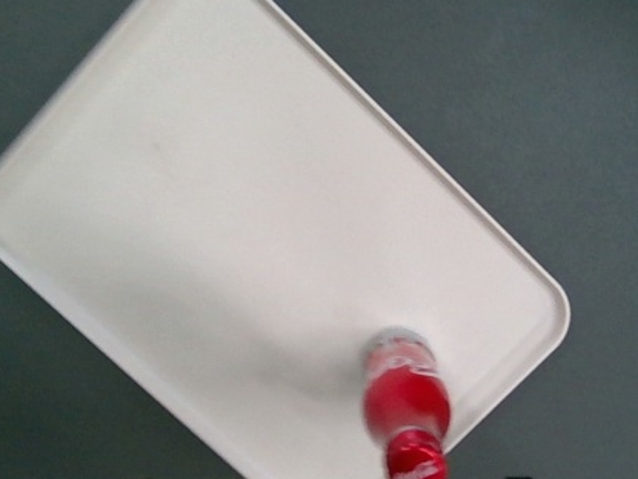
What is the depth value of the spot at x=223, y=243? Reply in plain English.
In this image, the depth of the spot at x=223, y=243 is roughly 42.1 cm.
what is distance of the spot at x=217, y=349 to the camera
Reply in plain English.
From the lens, the spot at x=217, y=349 is about 42.7 cm away.
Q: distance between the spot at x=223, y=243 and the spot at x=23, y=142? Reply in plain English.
The real-world distance between the spot at x=223, y=243 and the spot at x=23, y=142 is approximately 15.3 cm.
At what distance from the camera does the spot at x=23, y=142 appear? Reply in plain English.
The estimated depth of the spot at x=23, y=142 from the camera is 42.6 cm.
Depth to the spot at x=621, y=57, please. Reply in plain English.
In this image, the depth of the spot at x=621, y=57 is roughly 39.9 cm.
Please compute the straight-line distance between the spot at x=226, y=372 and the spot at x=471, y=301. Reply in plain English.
From the spot at x=226, y=372 to the spot at x=471, y=301 it is 18.3 cm.
